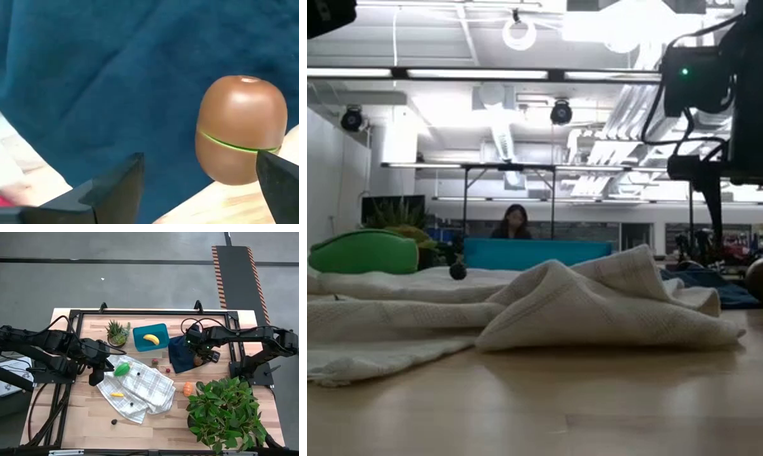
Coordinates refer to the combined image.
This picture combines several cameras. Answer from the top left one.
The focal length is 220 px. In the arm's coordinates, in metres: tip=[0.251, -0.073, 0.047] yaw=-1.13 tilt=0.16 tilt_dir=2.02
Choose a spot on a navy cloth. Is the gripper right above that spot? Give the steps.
Navy cloth: pixel (130, 81)
Spot straight below the gripper: (206, 145)
Error right in the picture ≈ -0.055 m
Error up in the picture ≈ 0.029 m
Picture right, in the arm's axes = (cos(yaw), sin(yaw)) = (cos(-1.13), sin(-1.13)) = (0.427, -0.904)
Picture up, in the arm's axes = (-sin(yaw), cos(yaw)) = (0.904, 0.427)
Move = error right · picture right + error up · picture up = -0.055 · (0.427, -0.904) + 0.029 · (0.904, 0.427) = (0.003, 0.062) m
Target = tip + move = (0.251, -0.073) + (0.003, 0.062) = (0.254, -0.011) m
Distance to move = √(0.003² + 0.062²) = 0.062 m
Lined up (within 0.02 m)? 0.062 ≥ 0.02, so no
